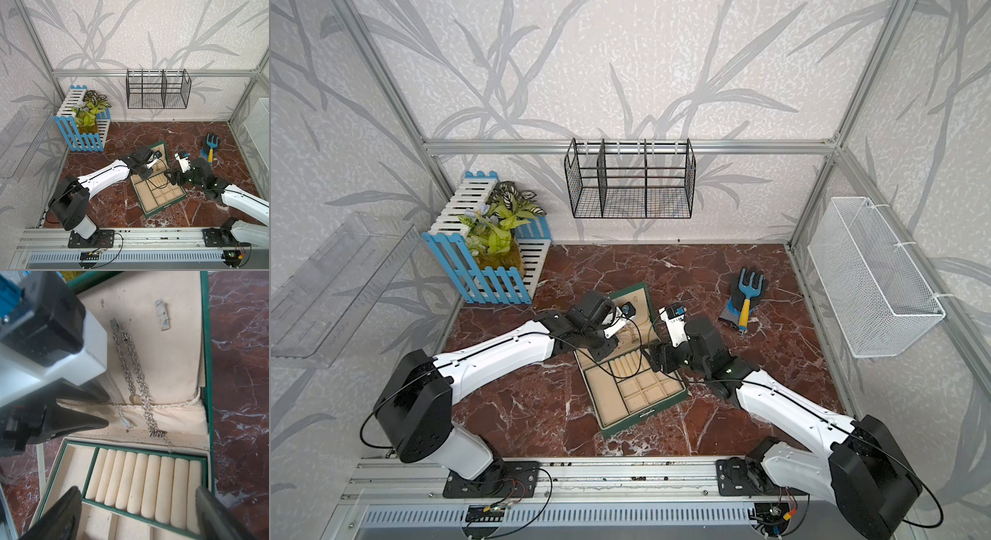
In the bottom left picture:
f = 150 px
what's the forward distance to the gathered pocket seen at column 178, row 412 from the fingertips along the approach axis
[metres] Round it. 0.08 m
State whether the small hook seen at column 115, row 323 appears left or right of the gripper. Left
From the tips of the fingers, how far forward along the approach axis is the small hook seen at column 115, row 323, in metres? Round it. 0.09 m
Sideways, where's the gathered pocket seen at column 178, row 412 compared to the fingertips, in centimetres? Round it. Right 4 cm
